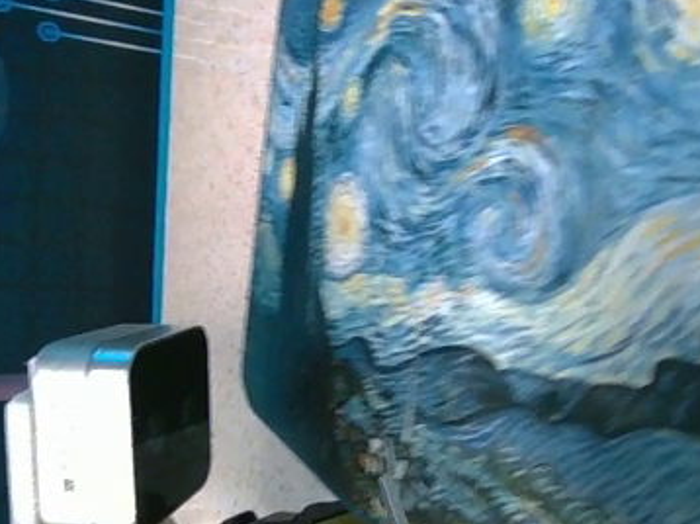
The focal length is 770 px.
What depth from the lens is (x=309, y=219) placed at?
0.185 m

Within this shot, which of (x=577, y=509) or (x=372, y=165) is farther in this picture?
(x=372, y=165)

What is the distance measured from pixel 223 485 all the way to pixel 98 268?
299 millimetres

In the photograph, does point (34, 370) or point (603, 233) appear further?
point (34, 370)

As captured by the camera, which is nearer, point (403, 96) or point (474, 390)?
point (474, 390)

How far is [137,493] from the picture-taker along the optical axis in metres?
0.167

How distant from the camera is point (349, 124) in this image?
17.0cm

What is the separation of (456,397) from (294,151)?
0.092 meters

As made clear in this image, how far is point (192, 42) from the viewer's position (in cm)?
61.1

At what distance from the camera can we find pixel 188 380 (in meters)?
0.193

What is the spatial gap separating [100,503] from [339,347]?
6.0cm

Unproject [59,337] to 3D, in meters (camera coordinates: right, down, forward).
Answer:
(-0.252, 0.066, 0.694)

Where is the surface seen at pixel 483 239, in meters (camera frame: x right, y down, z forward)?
(0.022, -0.004, 0.122)

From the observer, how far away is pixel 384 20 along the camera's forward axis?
6.22 inches

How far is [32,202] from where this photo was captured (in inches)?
27.16

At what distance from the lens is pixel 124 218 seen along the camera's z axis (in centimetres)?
72.2

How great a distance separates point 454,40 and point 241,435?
36.3cm
